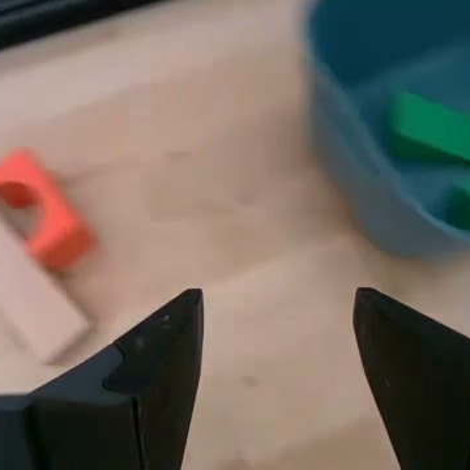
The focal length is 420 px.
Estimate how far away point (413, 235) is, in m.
0.183
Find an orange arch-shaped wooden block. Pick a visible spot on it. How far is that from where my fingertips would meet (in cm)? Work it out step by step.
Where the fingertips would meet: pixel (276, 313), depth ≈ 11.0 cm
Orange arch-shaped wooden block: pixel (60, 239), depth ≈ 21.1 cm
Forward = object depth − fingertip depth = 21.1 − 11.0 = 10.1 cm
Right of the fingertips ≈ -9.8 cm
Down from the fingertips ≈ -1.9 cm
Total distance = √(forward² + right² + down²) = √(10.1² + (-9.8)² + (-1.9)²) = 14.2 cm
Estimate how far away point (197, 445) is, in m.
0.206
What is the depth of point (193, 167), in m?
0.255
